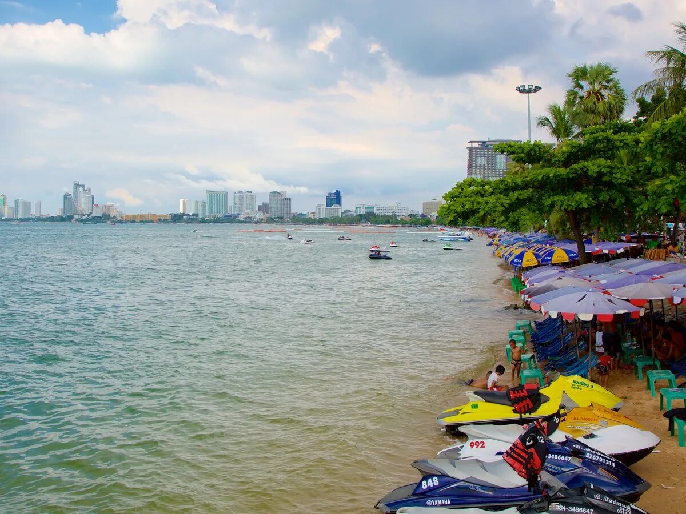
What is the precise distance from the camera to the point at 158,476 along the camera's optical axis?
31.2 ft

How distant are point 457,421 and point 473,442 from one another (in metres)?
1.87

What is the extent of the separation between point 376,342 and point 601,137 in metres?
10.2

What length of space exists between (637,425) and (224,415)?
26.4 ft

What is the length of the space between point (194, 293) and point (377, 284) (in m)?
12.7

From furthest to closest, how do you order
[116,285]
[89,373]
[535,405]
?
[116,285] > [89,373] > [535,405]

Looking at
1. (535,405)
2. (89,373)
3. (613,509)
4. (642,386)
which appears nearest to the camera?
(613,509)

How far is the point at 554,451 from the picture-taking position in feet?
25.2

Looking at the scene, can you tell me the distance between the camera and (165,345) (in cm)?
1965

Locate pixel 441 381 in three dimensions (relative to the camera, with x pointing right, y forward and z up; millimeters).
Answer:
(2548, 14732, -3244)

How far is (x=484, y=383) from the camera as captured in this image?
545 inches

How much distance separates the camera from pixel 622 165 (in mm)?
19150

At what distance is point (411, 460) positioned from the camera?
9.87m

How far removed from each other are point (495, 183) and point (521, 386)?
11.6 m

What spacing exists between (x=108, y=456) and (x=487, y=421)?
7062 millimetres

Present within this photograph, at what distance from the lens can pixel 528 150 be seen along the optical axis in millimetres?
19929

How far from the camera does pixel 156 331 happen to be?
22333 mm

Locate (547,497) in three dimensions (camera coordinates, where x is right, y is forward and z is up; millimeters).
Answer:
(2236, 6287, -2639)

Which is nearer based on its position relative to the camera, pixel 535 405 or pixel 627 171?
pixel 535 405

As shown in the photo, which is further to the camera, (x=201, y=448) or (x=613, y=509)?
(x=201, y=448)

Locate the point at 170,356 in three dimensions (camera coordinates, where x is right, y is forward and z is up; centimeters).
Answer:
(-571, 1803, -330)

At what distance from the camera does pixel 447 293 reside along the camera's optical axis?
33.5 m
